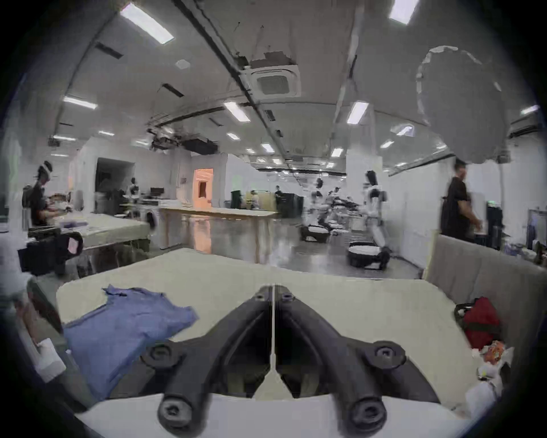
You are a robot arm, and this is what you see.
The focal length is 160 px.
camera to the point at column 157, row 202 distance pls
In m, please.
2.22m
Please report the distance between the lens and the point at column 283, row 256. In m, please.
2.74m
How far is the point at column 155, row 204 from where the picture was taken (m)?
2.23m
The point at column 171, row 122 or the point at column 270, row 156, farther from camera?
The point at column 270, row 156
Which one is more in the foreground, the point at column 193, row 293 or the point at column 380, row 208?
The point at column 193, row 293
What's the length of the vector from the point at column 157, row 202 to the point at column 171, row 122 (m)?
4.12m
